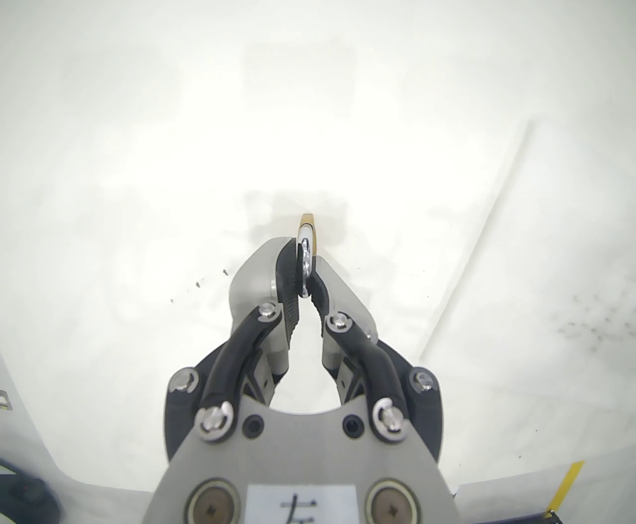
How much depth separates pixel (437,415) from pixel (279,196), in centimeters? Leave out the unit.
9.3
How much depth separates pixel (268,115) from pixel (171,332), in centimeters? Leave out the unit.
4.1
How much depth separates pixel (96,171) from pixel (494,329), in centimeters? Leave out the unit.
3.6
